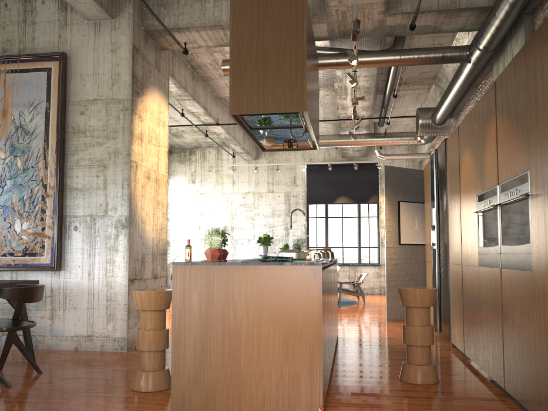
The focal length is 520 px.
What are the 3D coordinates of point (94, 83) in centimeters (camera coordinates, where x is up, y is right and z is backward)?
(175, -256, -747)

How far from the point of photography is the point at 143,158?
772 cm

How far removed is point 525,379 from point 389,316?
6161 mm

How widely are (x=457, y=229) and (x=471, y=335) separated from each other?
1.46 meters

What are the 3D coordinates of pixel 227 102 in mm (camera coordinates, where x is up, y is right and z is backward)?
(2670, -1219, -13569)

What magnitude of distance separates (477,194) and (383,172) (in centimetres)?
1216

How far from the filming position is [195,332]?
4.25 m

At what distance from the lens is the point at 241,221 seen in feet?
60.3

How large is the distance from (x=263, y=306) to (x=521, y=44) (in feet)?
16.6

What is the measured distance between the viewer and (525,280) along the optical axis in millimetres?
4189

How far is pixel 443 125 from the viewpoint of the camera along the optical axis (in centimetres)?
1169

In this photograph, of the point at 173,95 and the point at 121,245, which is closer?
the point at 121,245

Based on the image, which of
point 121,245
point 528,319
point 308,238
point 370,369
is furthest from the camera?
point 308,238

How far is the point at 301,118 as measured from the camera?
4622 millimetres

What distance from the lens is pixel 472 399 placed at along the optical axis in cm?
471

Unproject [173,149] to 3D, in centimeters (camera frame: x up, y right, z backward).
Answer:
(204, -366, -1901)

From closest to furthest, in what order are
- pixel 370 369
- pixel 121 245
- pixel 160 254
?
pixel 370 369 < pixel 121 245 < pixel 160 254

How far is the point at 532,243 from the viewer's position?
13.2 ft

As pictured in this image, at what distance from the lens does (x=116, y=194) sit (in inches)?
286

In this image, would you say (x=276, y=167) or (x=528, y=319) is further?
(x=276, y=167)

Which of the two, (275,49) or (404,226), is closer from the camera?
(275,49)

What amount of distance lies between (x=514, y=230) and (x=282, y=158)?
46.3ft

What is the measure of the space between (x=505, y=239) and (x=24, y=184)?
6.29m
